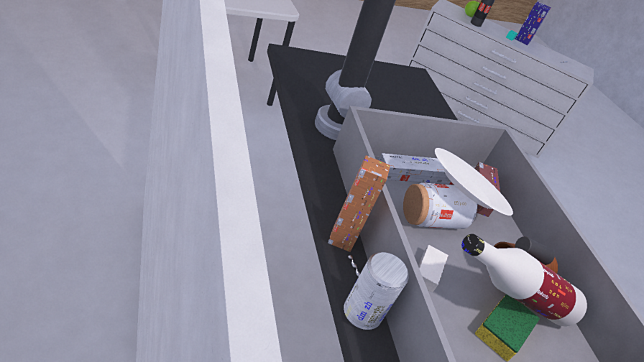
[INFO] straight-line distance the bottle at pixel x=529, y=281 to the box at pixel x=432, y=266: 173 mm.
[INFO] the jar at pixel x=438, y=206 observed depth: 990 mm.
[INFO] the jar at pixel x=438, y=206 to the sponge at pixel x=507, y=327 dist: 247 mm.
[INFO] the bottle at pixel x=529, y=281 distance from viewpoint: 820 mm.
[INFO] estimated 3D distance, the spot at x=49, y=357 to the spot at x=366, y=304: 962 mm.
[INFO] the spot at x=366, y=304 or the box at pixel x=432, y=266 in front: The spot at x=366, y=304.
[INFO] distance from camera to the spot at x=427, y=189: 1003 mm.
